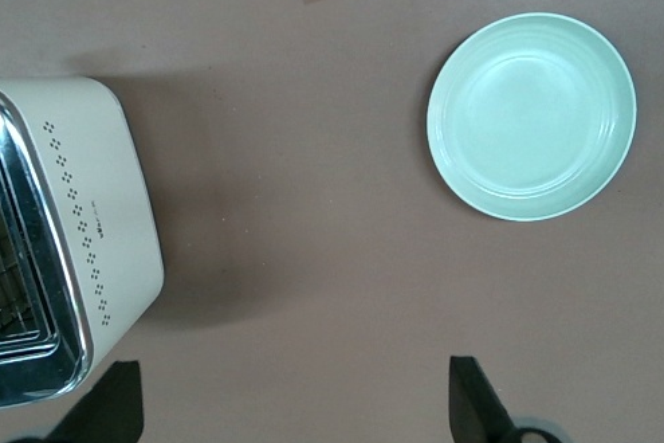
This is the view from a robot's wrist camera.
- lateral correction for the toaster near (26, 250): left
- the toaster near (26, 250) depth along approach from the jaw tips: 203 millimeters
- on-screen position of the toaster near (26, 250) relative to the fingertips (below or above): above
